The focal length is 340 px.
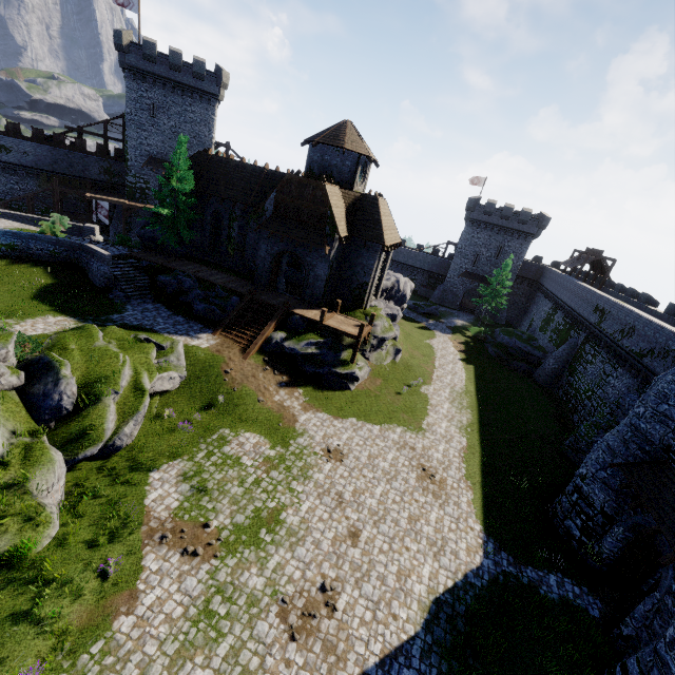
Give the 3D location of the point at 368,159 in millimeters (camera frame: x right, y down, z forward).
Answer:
(2492, -14234, 27031)

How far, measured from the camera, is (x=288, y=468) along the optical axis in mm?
16625

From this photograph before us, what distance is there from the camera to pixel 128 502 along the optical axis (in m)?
13.2

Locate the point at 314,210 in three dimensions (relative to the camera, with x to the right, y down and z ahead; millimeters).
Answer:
(-1665, -9332, 24781)

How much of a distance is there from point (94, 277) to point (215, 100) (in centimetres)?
3065

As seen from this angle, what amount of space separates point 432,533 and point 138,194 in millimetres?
49257

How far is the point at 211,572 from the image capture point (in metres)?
11.7

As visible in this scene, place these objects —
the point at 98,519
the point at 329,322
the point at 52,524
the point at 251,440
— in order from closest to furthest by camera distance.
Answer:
the point at 52,524
the point at 98,519
the point at 251,440
the point at 329,322

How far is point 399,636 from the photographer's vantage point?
11328mm

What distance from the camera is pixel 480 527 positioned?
16.3 meters

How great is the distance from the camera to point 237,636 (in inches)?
404

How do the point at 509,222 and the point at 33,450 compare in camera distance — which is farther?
the point at 509,222

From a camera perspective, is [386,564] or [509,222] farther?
[509,222]

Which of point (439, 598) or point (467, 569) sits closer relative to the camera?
point (439, 598)

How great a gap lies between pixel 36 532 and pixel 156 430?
20.0 ft

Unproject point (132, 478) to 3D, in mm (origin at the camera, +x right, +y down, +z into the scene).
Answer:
(-8600, 5903, 14148)

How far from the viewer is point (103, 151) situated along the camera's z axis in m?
42.3

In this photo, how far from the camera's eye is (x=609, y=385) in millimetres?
25672

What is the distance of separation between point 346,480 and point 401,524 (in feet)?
10.5

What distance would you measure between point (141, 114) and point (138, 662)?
50148 millimetres

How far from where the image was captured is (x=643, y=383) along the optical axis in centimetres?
2194

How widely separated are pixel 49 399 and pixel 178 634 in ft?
33.8

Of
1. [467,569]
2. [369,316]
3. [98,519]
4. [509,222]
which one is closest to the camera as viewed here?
[98,519]
